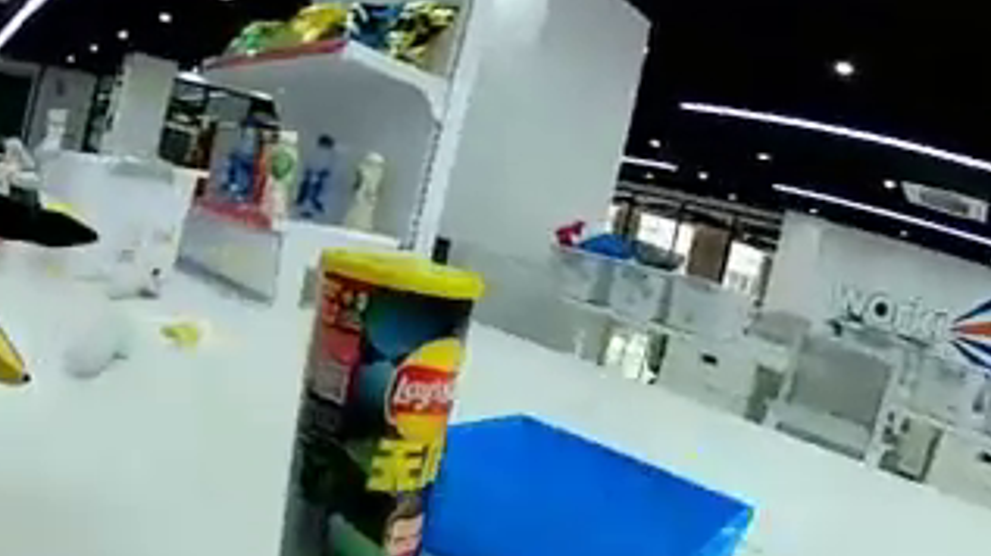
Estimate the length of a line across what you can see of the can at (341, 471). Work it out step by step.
Real span ≈ 5.9 cm
Endpoints: (292, 464), (428, 485)
Span in pixels = √((428 - 292)² + (485 - 464)²) = 138 px
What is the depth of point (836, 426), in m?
2.239
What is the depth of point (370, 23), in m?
1.261
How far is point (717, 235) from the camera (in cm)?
585.0
